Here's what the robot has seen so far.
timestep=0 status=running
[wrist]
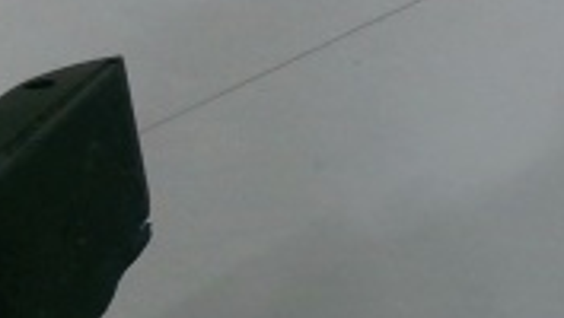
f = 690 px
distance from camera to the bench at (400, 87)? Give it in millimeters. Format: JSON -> {"result_mm": 147}
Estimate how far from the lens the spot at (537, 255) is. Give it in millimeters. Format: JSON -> {"result_mm": 130}
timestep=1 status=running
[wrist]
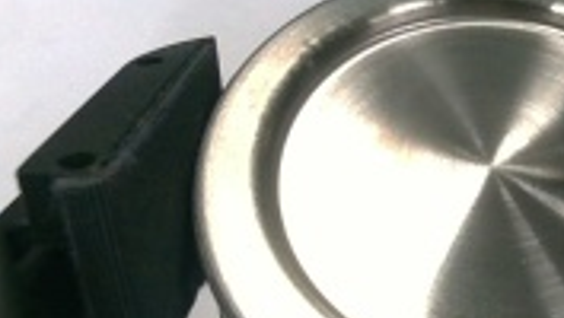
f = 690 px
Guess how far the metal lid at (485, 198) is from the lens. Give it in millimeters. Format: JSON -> {"result_mm": 77}
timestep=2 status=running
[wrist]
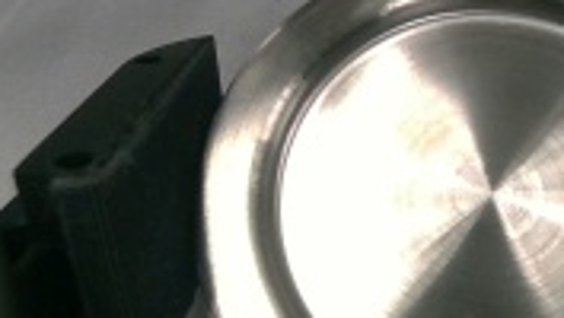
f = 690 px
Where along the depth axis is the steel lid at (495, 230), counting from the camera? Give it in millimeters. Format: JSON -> {"result_mm": 74}
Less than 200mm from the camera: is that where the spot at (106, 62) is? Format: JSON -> {"result": true}
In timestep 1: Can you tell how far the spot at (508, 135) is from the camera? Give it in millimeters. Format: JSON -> {"result_mm": 80}
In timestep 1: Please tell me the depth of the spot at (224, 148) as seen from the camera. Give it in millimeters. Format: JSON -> {"result_mm": 86}
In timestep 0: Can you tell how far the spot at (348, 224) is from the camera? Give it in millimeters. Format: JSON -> {"result_mm": 136}
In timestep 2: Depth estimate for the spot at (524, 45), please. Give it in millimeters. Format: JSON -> {"result_mm": 81}
